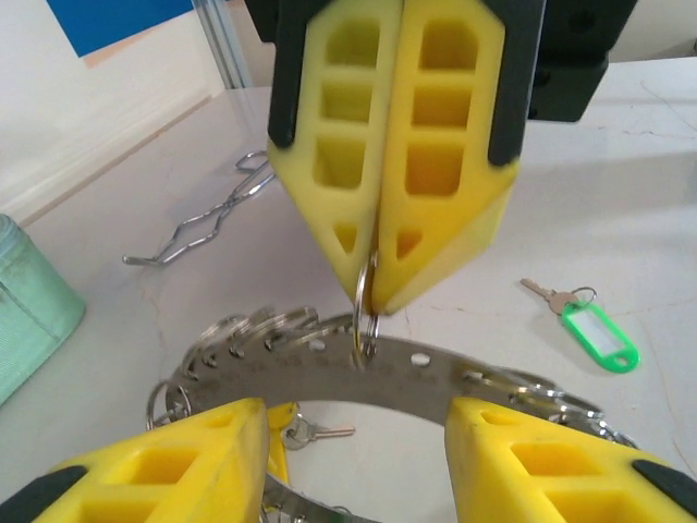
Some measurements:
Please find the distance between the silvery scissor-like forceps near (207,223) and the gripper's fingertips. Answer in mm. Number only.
361
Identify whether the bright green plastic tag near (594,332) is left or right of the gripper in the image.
right
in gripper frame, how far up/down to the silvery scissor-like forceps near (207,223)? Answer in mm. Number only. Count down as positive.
77
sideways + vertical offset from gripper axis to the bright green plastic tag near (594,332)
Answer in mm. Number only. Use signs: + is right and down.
136, 68
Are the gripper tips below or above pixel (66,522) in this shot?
above
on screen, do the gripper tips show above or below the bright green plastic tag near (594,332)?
below
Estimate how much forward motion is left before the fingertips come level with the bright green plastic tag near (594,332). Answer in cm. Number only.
13.0
